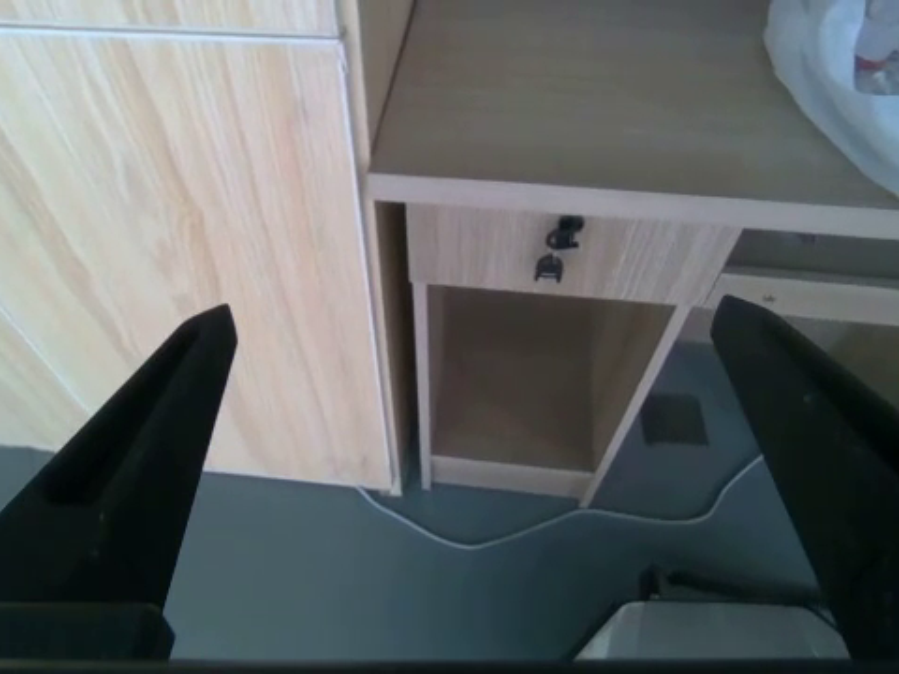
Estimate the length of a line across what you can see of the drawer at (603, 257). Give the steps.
True size: about 29.6 cm
Endpoints: (408, 244), (722, 266)
Size in the image = sqrt((722 - 408)^2 + (266 - 244)^2) = 315 px
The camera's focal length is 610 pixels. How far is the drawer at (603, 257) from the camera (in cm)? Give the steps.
Distance = focal length * true size / size in the image = 610 * 29.6 / 315 = 57.3 cm
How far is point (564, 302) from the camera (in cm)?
118.1
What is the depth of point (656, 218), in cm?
51.4
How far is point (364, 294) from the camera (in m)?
0.634
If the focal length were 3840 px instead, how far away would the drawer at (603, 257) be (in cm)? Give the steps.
Distance = focal length * true size / size in the image = 3840 * 29.6 / 315 = 360.8 cm
